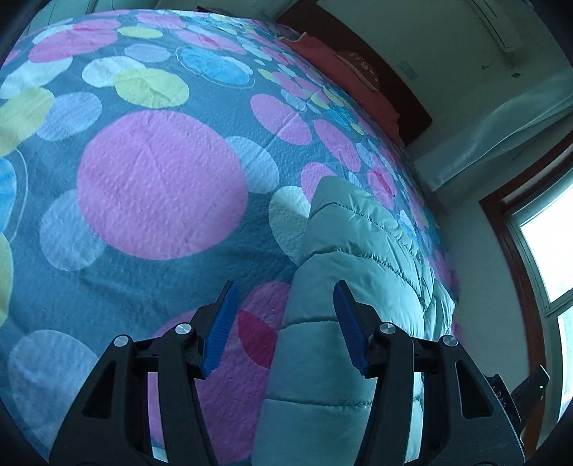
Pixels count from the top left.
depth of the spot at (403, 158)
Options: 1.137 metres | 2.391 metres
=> 1.137 metres
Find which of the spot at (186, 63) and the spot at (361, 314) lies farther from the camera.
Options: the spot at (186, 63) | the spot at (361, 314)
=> the spot at (186, 63)
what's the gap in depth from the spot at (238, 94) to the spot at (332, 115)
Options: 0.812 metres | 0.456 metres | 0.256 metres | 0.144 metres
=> 0.256 metres
